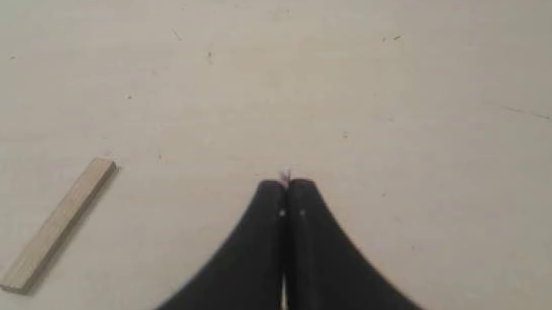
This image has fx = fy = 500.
measured depth of the stick: 343 mm
the stick max extent: 113 mm
